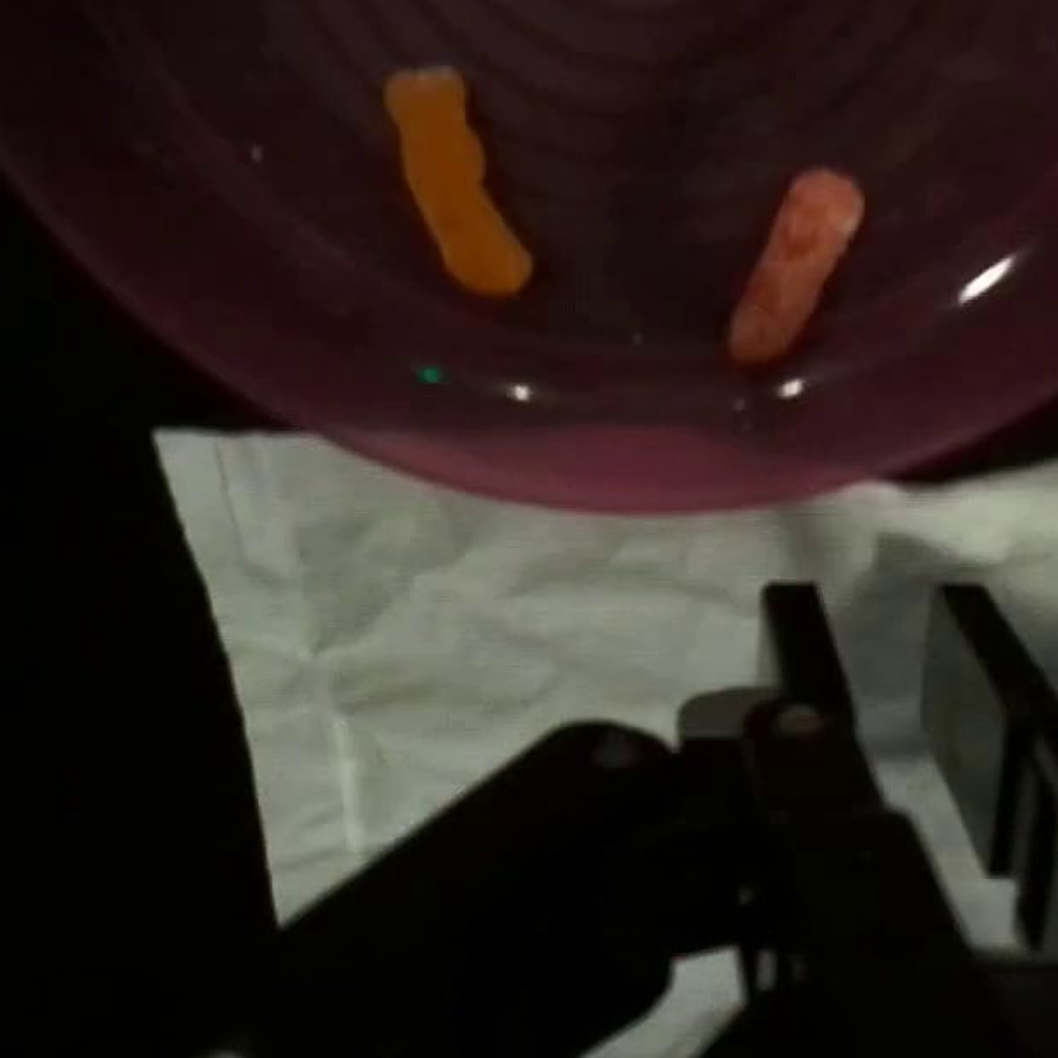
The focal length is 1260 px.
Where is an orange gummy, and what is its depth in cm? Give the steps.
Location: (428, 92)
Edges: (412, 70), (498, 297)
Apparent span = √((498 − 412)² + (297 − 70)²) = 243 px
Real span ≈ 3.4 cm
Depth = focal length × real span / apparent span = 1260 × 3.4 / 243 = 17.6 cm
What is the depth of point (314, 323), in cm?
19.4
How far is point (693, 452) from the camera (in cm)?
20.3
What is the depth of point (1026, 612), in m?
0.227
